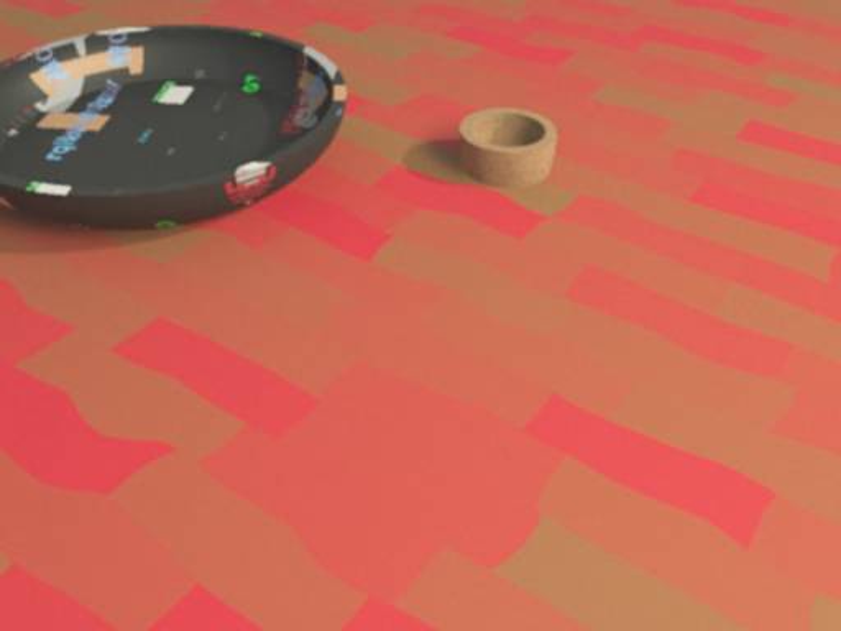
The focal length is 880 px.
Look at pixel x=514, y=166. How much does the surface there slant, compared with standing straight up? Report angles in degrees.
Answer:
3 deg
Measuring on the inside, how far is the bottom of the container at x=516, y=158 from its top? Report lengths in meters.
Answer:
0.009 m
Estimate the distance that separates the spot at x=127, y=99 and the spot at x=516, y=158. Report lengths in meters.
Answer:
0.140 m
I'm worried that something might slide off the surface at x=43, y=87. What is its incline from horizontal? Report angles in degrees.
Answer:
54 deg
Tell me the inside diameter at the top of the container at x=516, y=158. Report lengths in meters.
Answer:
0.023 m
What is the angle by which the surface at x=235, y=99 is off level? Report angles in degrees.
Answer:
0 deg
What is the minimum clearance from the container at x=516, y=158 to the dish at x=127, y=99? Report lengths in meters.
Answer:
0.036 m
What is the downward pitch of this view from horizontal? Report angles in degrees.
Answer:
38 deg
